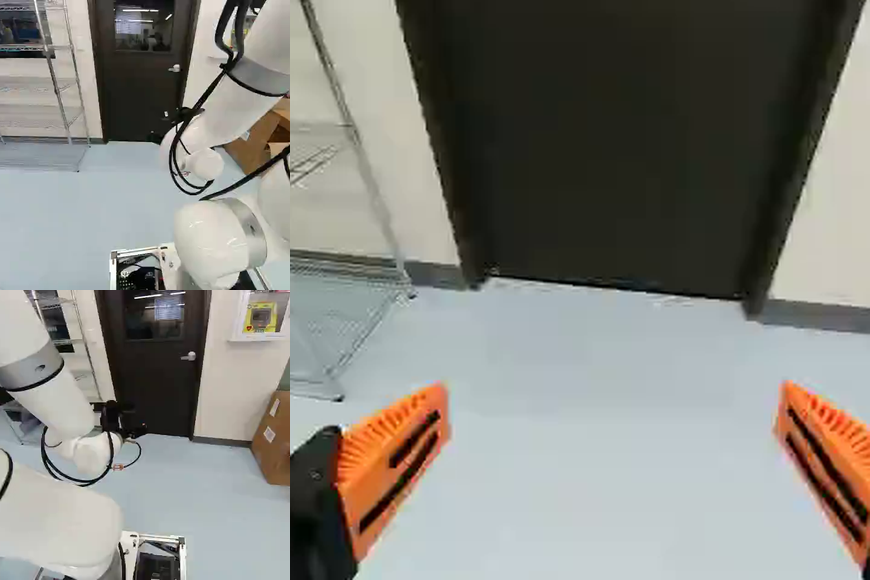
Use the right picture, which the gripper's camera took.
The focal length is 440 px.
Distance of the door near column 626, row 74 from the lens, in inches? 40.8
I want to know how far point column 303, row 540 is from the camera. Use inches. 4.4
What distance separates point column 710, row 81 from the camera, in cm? 101.1
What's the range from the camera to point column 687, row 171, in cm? 115.6
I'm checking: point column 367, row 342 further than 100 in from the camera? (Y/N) N
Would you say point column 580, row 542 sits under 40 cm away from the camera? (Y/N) N
